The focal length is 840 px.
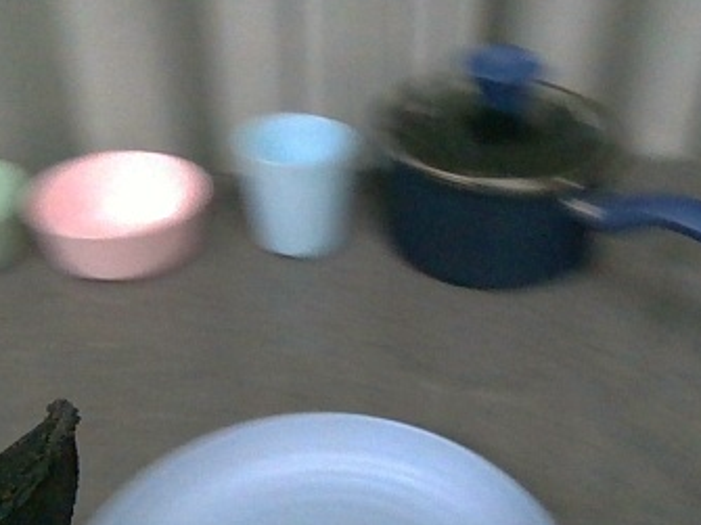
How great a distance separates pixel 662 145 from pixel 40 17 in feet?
1.68

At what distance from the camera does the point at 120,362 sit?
505mm

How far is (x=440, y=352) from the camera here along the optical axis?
516 mm

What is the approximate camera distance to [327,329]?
0.53 meters

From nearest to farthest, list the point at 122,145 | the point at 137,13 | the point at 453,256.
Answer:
the point at 453,256 < the point at 137,13 < the point at 122,145

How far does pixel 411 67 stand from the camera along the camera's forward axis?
64.1 cm

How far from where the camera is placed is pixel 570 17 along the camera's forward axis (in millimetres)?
624

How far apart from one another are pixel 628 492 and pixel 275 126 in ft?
1.12

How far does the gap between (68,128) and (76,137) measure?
0.02 m

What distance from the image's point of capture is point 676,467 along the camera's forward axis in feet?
1.45

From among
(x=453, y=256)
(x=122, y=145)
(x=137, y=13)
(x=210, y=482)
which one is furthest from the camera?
(x=122, y=145)

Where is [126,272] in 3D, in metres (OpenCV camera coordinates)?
(-0.151, 0.007, 0.561)

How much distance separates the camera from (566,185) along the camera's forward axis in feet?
1.69

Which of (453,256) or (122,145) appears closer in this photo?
(453,256)

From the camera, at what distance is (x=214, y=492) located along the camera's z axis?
0.41 meters

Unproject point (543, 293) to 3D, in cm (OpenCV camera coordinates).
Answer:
(13.0, 2.1, 56.3)

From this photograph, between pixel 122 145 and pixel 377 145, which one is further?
pixel 122 145

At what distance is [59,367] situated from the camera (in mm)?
500

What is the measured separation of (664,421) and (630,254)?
0.542 feet

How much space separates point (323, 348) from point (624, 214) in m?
0.20

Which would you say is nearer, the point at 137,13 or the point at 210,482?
the point at 210,482

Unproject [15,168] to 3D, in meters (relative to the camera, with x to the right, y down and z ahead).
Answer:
(-0.271, -0.076, 0.672)

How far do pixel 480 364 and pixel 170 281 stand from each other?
0.22m
